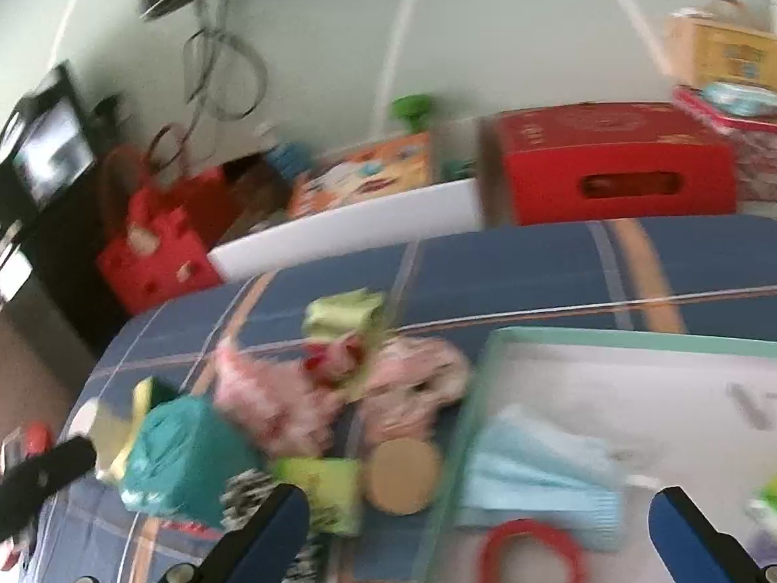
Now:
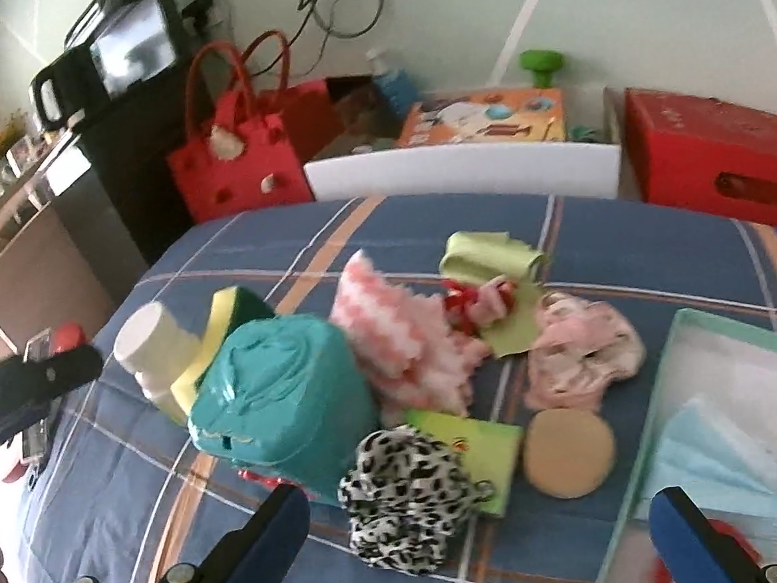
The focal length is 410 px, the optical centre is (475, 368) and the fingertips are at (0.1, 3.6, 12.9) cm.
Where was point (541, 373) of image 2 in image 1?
[375, 412]
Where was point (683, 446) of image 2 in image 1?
[496, 457]
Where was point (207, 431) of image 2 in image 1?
[133, 492]
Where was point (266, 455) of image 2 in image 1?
[168, 504]
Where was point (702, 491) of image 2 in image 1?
[517, 495]
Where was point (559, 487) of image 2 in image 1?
[393, 506]
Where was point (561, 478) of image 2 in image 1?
[395, 498]
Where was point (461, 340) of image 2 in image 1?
[321, 394]
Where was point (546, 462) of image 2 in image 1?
[385, 486]
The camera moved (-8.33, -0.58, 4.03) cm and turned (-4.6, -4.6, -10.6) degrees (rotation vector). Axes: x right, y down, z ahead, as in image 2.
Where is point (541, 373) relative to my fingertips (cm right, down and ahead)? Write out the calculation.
Same point in image 1: (375, 412)
Lens distortion: small
With the camera's turn undone = (375, 412) rotated by (4.6, 4.6, 10.6) degrees = (406, 363)
Shift in x = 406 - 541 = -135 px
Pixels from centre = 406 - 475 = -69 px
Depth = (focal length × move right - pixels from centre × move ahead) / shift = (410 × (-8.33) - (-69) × 4.03) / (-135) = (-3415.3 - (-278.07)) / (-135) = -3137.23 / (-135) = 23.2 cm
Right of the camera = (x - centre x) × depth / focal length = (541 - 475) × 23.2 / 410 = 3.7 cm
Down from the camera = (y - centre y) × depth / focal length = (373 - 368) × 23.2 / 410 = 0.3 cm
From the fingertips = (right, down, depth) - fingertips = (3.7, 0.3, 23.2) - (0.1, 3.6, 12.9) = (3.6, -3.3, 10.3) cm
Between the fingers? no
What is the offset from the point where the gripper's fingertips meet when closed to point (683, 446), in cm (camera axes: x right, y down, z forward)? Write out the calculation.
Same point in image 1: (496, 457)
Lens distortion: too large to triangulate
Depth ≈ 18.3 cm
Right of the camera ≈ 10.4 cm
Down from the camera ≈ 3.9 cm
From the fingertips = (right, down, depth) - fingertips = (10.4, 3.9, 18.3) - (0.1, 3.6, 12.9) = (10.3, 0.3, 5.4) cm
Between the fingers? no
